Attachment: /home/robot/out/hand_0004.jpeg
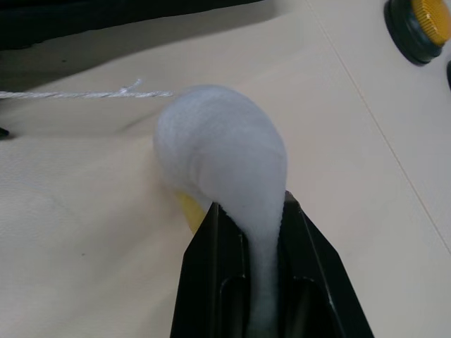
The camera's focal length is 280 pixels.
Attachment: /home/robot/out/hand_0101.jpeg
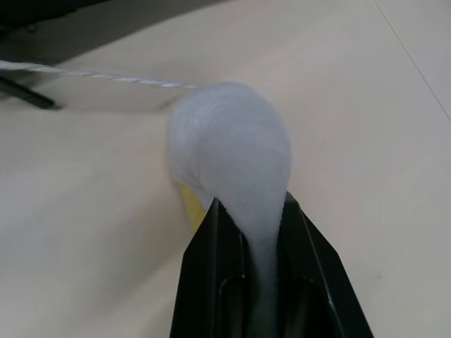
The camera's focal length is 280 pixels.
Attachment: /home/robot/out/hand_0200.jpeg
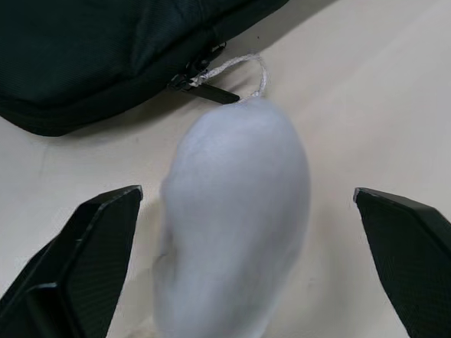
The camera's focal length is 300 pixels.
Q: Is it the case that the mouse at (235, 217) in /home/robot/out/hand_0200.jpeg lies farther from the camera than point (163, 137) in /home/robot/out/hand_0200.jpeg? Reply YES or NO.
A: NO
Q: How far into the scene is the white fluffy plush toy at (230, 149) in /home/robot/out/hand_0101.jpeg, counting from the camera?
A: The depth of the white fluffy plush toy at (230, 149) in /home/robot/out/hand_0101.jpeg is 7.7 centimetres.
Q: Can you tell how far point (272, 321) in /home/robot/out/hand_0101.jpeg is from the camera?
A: Point (272, 321) in /home/robot/out/hand_0101.jpeg lies at roughly 6.4 centimetres from the camera.
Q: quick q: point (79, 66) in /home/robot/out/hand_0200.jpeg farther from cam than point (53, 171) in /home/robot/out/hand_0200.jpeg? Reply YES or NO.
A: NO
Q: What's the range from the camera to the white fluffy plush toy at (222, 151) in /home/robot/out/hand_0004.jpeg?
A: Measured from the camera, the white fluffy plush toy at (222, 151) in /home/robot/out/hand_0004.jpeg is 7.5 centimetres away.
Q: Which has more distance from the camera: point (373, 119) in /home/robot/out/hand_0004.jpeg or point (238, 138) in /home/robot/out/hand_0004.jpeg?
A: Measured from the camera, the farther of point (238, 138) in /home/robot/out/hand_0004.jpeg and point (373, 119) in /home/robot/out/hand_0004.jpeg is point (373, 119) in /home/robot/out/hand_0004.jpeg.
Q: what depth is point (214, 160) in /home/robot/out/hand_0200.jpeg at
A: Point (214, 160) in /home/robot/out/hand_0200.jpeg is at a depth of 9.2 centimetres.
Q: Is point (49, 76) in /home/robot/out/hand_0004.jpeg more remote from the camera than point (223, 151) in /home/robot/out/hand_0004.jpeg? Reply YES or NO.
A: YES
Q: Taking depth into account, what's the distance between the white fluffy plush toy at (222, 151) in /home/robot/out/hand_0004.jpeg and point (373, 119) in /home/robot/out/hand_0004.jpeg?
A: The segment joining the white fluffy plush toy at (222, 151) in /home/robot/out/hand_0004.jpeg and point (373, 119) in /home/robot/out/hand_0004.jpeg has a length of 20.1 centimetres.
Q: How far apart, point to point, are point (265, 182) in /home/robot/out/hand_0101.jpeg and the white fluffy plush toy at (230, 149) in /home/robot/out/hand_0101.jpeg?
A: The distance separating point (265, 182) in /home/robot/out/hand_0101.jpeg and the white fluffy plush toy at (230, 149) in /home/robot/out/hand_0101.jpeg is roughly 1.4 centimetres.
